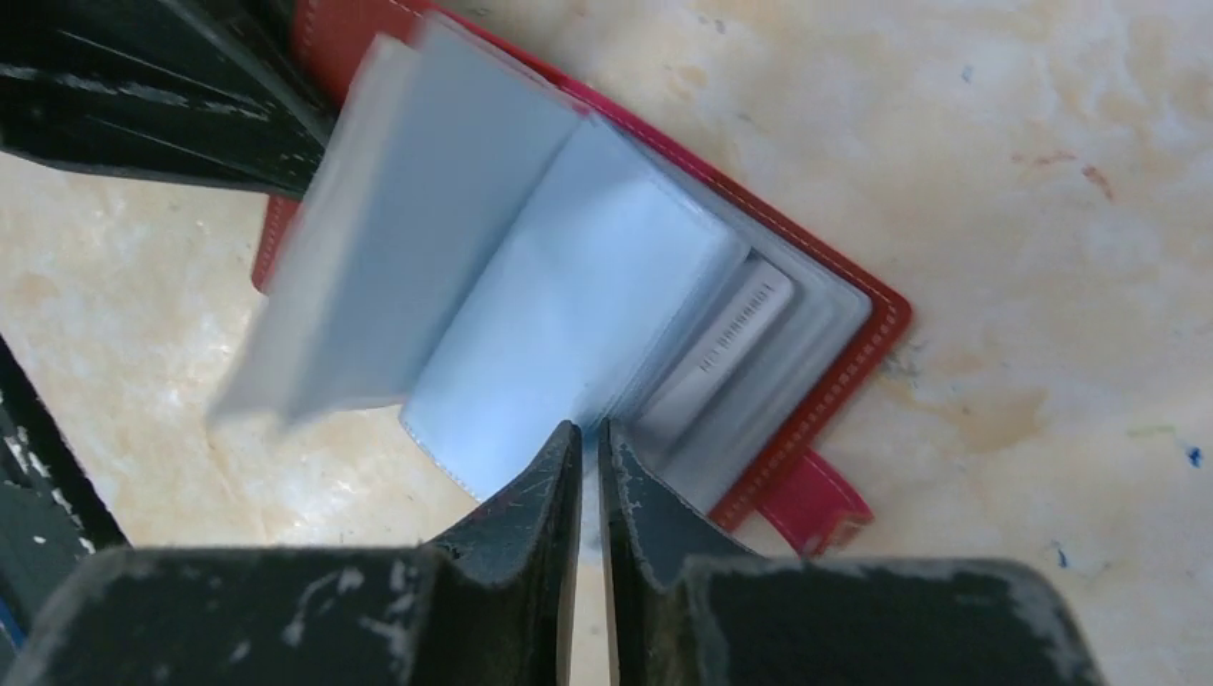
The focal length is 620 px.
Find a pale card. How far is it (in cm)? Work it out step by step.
Position in the image: (730, 350)
Endpoints: (651, 445), (777, 268)
Size in the image = √((777 − 651)² + (445 − 268)²) = 217 px
True size ≈ 5.0 cm
Distance from the camera = focal length × true size / size in the image = 620 × 5.0 / 217 = 14.3 cm
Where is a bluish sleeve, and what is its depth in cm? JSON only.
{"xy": [572, 300], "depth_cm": 14.5}
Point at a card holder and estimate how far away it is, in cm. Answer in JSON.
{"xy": [844, 358], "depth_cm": 14.4}
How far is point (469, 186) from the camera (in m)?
0.137
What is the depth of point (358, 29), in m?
0.143
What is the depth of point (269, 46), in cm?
13.8
